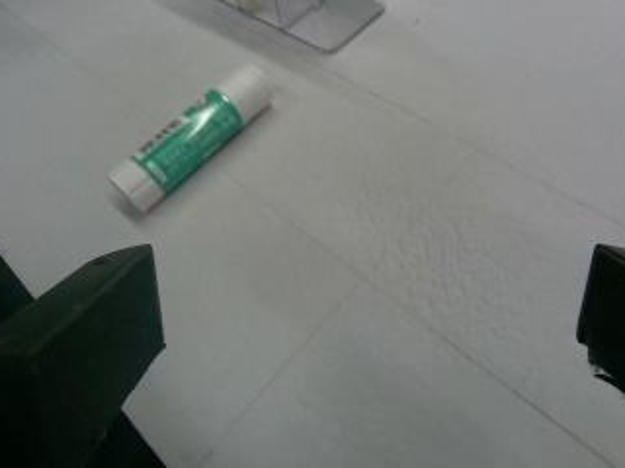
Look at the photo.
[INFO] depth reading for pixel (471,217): 0.197 m
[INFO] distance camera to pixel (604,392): 0.155 m
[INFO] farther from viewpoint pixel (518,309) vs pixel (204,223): pixel (204,223)
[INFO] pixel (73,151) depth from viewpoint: 0.255 m
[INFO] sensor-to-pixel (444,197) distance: 0.204 m
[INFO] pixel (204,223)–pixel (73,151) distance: 0.104 m
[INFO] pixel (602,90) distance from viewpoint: 0.222 m
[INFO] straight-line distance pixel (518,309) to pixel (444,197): 0.062 m
